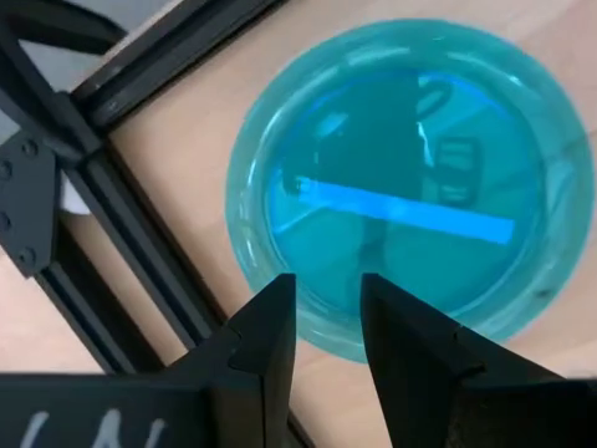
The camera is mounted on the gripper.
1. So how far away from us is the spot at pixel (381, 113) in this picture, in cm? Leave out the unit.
17.2
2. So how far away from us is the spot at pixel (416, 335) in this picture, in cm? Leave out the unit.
7.1
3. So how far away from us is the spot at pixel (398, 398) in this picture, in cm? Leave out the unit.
8.0
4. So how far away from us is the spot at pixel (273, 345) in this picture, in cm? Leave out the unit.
6.6
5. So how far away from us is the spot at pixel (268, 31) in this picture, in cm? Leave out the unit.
17.2
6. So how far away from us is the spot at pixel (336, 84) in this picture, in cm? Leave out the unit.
17.1
